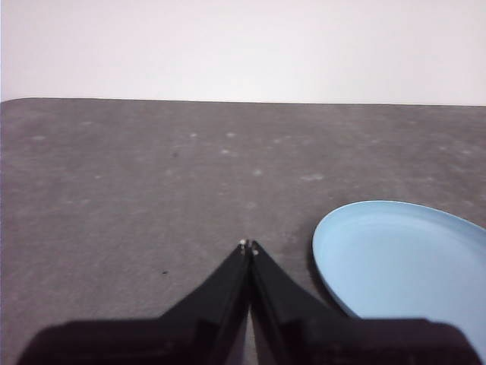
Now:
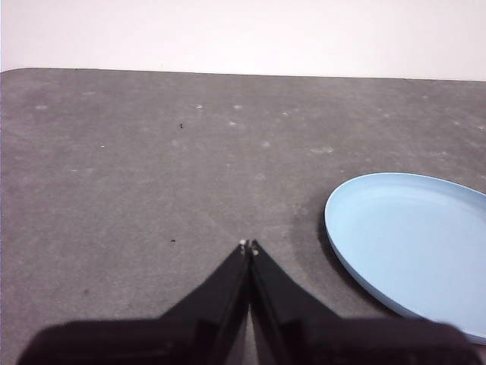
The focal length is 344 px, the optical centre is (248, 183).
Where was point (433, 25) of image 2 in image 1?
[418, 53]
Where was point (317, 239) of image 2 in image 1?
[306, 268]
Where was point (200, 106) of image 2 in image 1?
[194, 135]
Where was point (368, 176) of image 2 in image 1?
[357, 203]
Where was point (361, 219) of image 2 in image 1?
[349, 247]
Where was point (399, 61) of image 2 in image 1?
[386, 88]
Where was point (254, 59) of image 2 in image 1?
[246, 87]
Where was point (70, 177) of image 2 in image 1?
[65, 209]
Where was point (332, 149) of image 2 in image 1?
[321, 176]
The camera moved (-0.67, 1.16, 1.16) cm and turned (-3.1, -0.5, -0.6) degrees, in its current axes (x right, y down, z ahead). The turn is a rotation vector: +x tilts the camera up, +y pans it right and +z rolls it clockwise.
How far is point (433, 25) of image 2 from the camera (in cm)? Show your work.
Same point in image 1: (418, 53)
Lens distortion: small
Corrected for the turn = (418, 53) rotated by (3.1, 0.5, 0.6) degrees = (427, 32)
Shift in y = 32 − 25 = 7 px, too small to triangulate
Depth ≈ 74.9 cm
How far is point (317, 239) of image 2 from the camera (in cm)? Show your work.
Same point in image 1: (306, 268)
Lens distortion: small
Corrected for the turn = (306, 268) rotated by (3.1, 0.5, 0.6) degrees = (308, 249)
Shift in y = 249 − 239 = 10 px
Pixels from centre = 249 − 183 = 66 px
Depth = (focal length × move down − pixels from centre × move ahead) ÷ shift = (344 × 1.16 − 66 × 1.16) ÷ 10 = (399.04 − 76.56) ÷ 10 = 322.48 ÷ 10 = 32.2 cm
